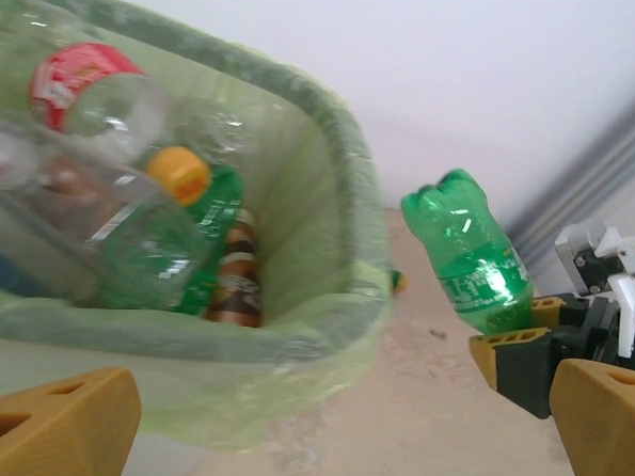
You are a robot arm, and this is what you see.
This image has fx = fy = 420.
Q1. If the image were rotated by two quarter turns, would the red label at (81,79) sit on the left or right?
A1. right

Q2. Does the brown label at (237,283) miss out on being the more distant of it and the orange cap at (177,175) from the lens?
A2. no

Q3. With equal real widths, which would appear narrower in the image: the brown label at (237,283) or the red label at (81,79)?
A3. the brown label

Q4. Which way would a fan aimed from the orange cap at (177,175) at the red label at (81,79) push the air, right or left as seen by the camera?
A4. left

Q5. Which direction, left or right, do you sweep the brown label at (237,283) to get it farther from the gripper, as the camera sees it?
A5. left

